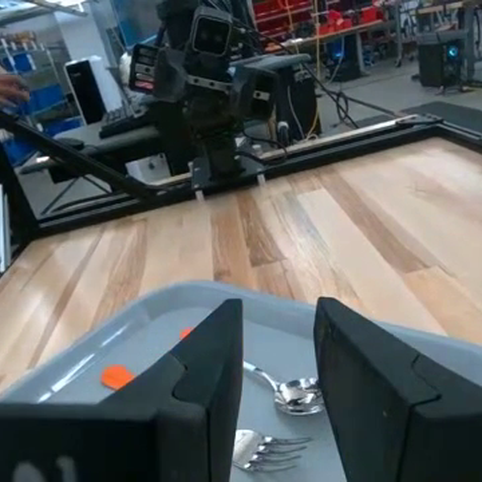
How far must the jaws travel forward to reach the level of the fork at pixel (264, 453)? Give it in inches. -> 4.4 in
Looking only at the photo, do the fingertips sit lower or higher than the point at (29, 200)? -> lower
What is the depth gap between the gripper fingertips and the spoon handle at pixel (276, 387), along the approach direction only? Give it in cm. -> 16.0 cm
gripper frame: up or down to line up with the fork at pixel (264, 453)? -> down
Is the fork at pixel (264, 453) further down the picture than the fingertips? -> yes
